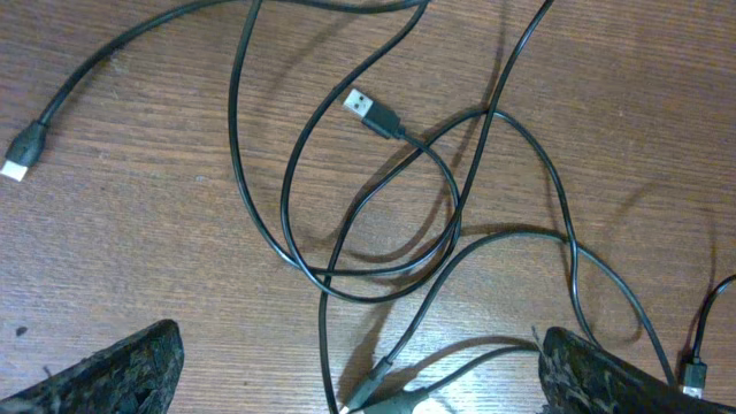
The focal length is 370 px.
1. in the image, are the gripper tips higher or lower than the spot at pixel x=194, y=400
higher
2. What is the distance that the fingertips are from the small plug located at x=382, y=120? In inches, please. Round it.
5
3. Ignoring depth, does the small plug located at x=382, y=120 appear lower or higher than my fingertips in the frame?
higher
